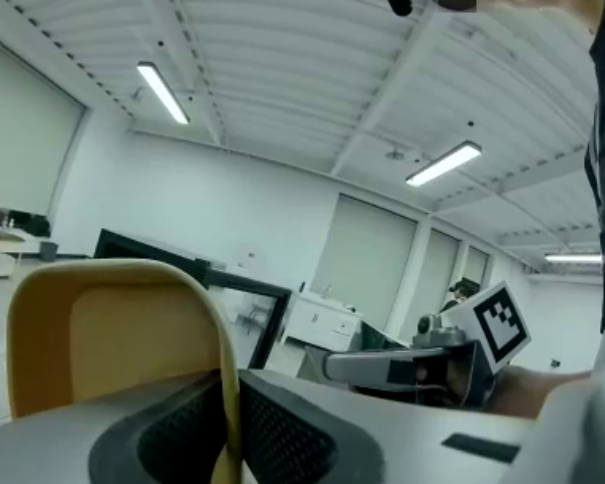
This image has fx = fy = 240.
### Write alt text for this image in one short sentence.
A gripper holds the edge of a yellowish container, with a black-and-white square marker on a device nearby.

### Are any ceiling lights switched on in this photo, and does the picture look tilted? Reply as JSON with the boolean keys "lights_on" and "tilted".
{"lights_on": true, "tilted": true}

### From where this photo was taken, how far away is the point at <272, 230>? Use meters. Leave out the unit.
3.79

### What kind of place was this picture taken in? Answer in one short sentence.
It was taken in a large indoor room with white walls and a white ribbed ceiling.

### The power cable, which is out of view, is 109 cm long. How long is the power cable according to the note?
109 cm

